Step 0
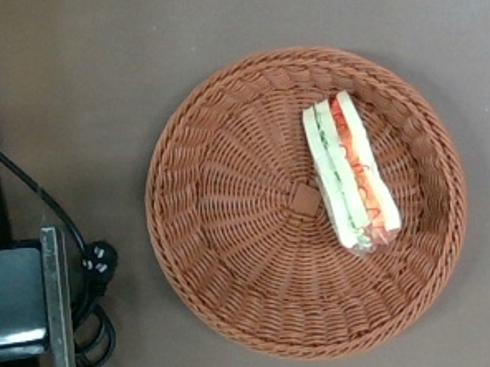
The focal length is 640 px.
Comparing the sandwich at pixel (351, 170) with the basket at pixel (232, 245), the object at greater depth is the basket.
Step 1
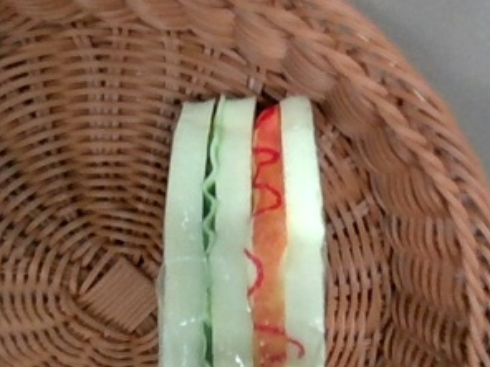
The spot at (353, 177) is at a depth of 24 centimetres.
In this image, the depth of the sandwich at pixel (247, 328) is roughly 19 centimetres.
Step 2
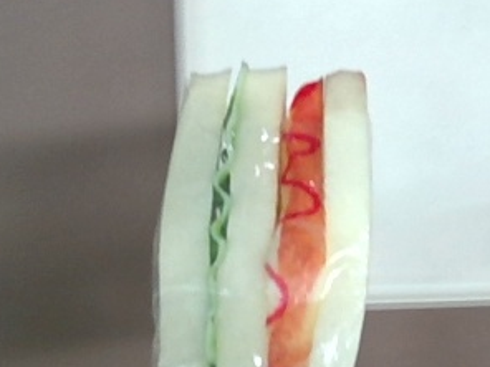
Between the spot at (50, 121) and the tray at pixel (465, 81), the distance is 31 centimetres.
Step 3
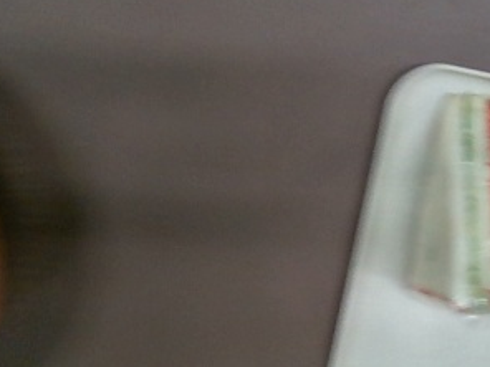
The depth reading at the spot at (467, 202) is 37 centimetres.
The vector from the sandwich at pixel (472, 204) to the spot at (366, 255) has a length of 10 centimetres.
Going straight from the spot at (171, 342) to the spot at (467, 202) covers 24 centimetres.
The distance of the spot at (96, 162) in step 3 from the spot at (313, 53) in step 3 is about 16 centimetres.
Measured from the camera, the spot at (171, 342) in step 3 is 48 centimetres away.
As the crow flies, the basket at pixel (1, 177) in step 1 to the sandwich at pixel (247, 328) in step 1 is 12 centimetres.
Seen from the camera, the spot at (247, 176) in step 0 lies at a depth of 62 centimetres.
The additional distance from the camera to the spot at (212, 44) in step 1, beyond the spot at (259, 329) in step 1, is 4 centimetres.
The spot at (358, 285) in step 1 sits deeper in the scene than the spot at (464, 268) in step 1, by 4 centimetres.
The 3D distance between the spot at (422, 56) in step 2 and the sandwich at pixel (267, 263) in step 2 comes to 37 centimetres.
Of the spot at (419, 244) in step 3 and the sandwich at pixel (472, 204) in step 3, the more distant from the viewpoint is the spot at (419, 244) in step 3.
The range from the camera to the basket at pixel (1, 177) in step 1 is 26 centimetres.
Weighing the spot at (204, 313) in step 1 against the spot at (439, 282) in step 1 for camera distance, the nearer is the spot at (204, 313) in step 1.
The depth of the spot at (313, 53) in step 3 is 41 centimetres.
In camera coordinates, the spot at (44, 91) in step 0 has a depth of 66 centimetres.
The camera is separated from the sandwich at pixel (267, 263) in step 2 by 13 centimetres.
